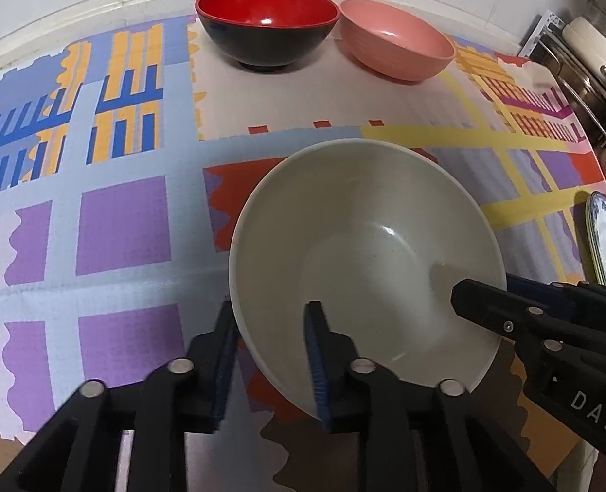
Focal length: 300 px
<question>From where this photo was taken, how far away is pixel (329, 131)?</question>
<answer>21 centimetres.</answer>
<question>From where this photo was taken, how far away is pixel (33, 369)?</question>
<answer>11 centimetres.</answer>
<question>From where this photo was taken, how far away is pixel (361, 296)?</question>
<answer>16 centimetres.</answer>
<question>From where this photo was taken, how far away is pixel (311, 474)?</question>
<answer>12 centimetres.</answer>
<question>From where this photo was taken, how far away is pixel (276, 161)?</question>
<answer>19 centimetres.</answer>
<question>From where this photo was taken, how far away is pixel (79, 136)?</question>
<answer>17 centimetres.</answer>
